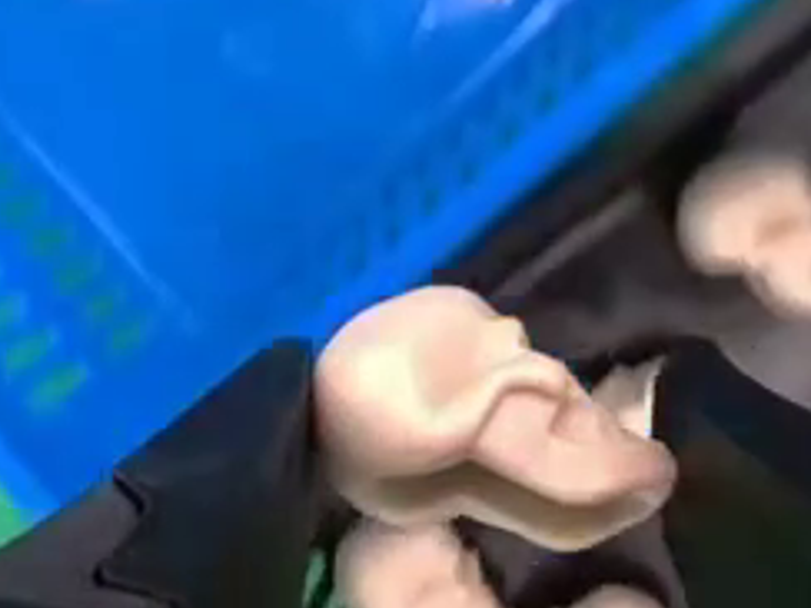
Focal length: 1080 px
Q1. Would a small pan to the right move the cream skull at (752, 217) closer to the edge of the picture?
A: yes
B: no
A1. B

Q2. After rotating the photo 90 degrees clockwise, is the small cream-beige plastic skull at (463, 423) lower or higher than the cream skull at (752, 217)?
A: higher
B: lower
A2. A

